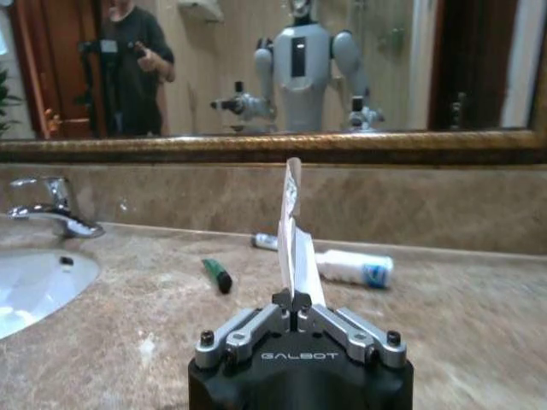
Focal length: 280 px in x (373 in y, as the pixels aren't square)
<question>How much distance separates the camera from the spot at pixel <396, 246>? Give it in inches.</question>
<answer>22.6 inches, roughly.</answer>
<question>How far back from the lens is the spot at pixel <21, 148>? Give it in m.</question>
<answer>About 0.767 meters from the camera.</answer>
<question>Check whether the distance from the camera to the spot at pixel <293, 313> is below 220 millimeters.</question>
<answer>yes</answer>
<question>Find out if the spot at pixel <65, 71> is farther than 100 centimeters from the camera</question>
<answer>yes</answer>
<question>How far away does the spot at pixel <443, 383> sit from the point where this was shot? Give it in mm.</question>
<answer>It's roughly 296 millimeters from the lens.</answer>
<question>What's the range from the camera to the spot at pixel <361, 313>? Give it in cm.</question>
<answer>Around 39.7 centimeters.</answer>
